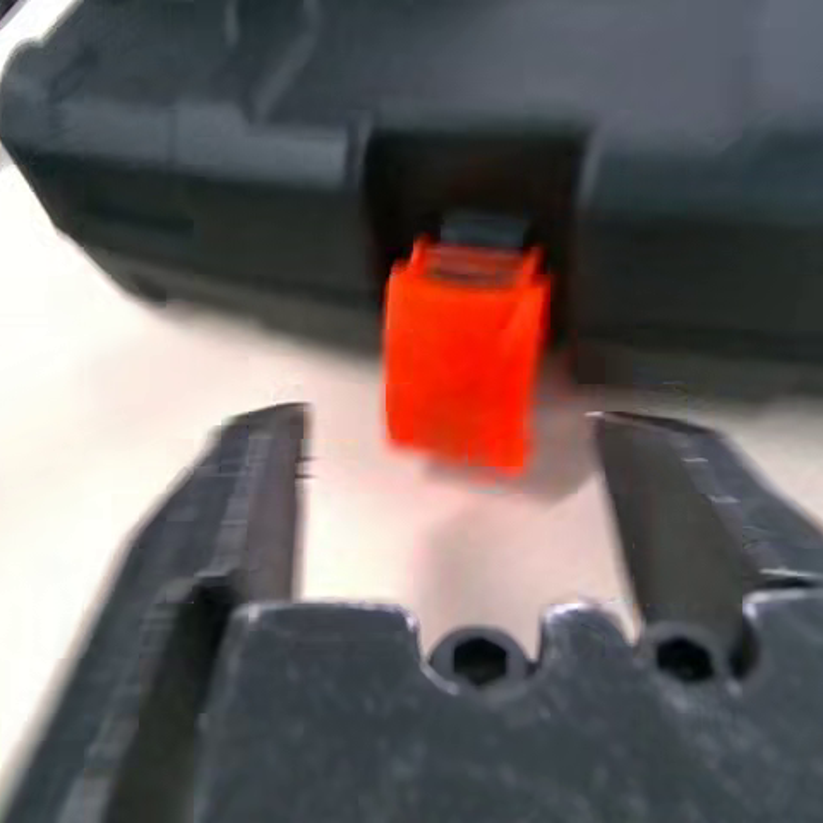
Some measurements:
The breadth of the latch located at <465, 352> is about 28mm.
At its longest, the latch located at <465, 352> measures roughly 44mm.
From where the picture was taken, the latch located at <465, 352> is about 112mm away.
